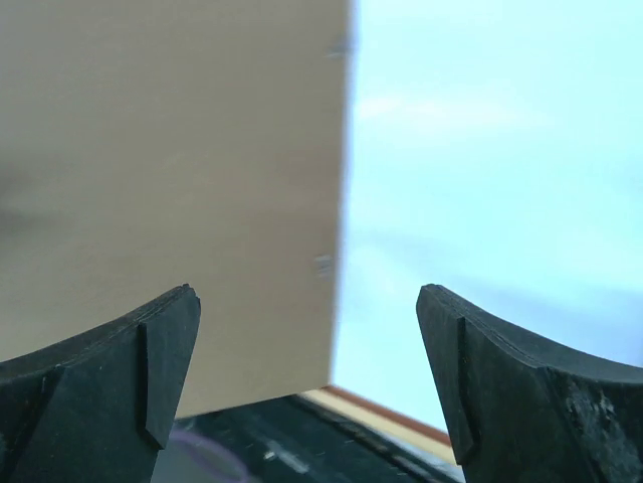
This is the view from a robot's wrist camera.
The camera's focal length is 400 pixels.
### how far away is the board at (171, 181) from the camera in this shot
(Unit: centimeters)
28 centimeters

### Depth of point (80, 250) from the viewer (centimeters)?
26 centimeters

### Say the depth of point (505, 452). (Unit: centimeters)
8 centimeters

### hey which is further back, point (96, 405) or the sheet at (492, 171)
the sheet at (492, 171)

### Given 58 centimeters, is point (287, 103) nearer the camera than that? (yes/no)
yes

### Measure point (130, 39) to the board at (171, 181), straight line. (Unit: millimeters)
92 millimeters

